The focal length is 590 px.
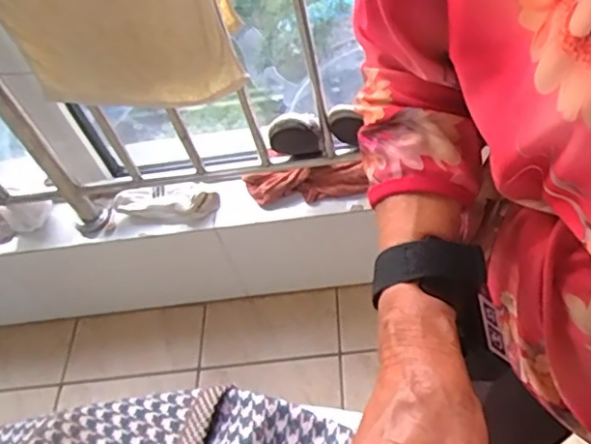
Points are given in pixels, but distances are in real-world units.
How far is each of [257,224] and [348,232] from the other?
0.590ft

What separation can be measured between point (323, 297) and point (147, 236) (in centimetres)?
41.5

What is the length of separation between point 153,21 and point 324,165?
1.552 feet

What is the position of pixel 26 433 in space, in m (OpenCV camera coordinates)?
(-0.201, 0.157, 0.488)

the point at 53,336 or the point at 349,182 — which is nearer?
the point at 349,182

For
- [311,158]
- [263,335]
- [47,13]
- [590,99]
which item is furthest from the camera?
[263,335]

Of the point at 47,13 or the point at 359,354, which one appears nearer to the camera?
the point at 47,13

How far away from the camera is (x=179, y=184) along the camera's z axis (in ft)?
3.843

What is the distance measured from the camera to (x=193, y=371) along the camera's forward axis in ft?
4.310

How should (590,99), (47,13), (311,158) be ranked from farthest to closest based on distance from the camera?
(311,158) > (47,13) > (590,99)

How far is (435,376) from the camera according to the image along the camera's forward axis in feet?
0.903

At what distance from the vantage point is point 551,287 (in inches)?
13.23

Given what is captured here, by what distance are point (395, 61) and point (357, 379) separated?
3.257 ft

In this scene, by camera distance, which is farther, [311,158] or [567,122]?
[311,158]

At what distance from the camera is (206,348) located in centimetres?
133.4

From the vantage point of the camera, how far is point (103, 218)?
1.201m

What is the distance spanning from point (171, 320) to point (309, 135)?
0.606 metres

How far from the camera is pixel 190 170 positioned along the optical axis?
3.849 feet

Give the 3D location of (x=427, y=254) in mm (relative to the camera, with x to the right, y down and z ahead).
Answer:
(70, 17, 312)

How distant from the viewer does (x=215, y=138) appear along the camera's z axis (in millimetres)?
1277

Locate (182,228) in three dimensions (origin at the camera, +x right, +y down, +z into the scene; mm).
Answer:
(-217, 9, 1184)

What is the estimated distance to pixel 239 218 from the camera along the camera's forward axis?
1.176 m

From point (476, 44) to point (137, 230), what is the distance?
99.9 centimetres
